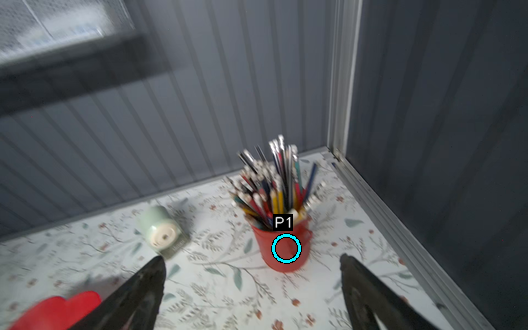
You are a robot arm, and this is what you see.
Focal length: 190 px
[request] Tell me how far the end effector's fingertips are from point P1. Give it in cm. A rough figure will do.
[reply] 18 cm
